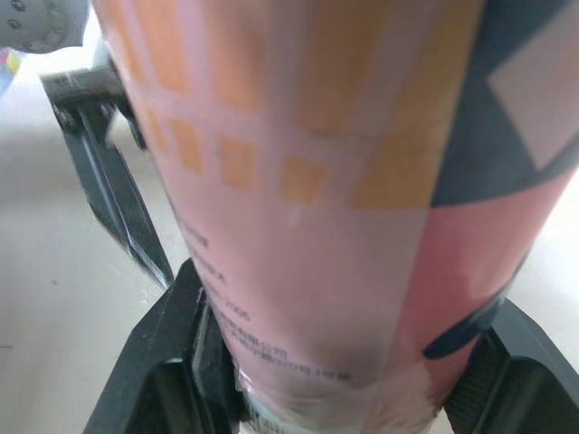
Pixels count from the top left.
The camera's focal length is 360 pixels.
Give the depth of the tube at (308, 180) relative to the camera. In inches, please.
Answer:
1.8 in
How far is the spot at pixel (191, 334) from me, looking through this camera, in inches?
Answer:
2.4 in
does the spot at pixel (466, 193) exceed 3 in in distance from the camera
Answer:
no
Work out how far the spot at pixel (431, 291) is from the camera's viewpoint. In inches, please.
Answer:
2.1 in
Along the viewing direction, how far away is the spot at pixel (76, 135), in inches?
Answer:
5.1 in
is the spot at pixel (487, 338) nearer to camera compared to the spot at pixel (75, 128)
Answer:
yes
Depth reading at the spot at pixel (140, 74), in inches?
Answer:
1.8 in
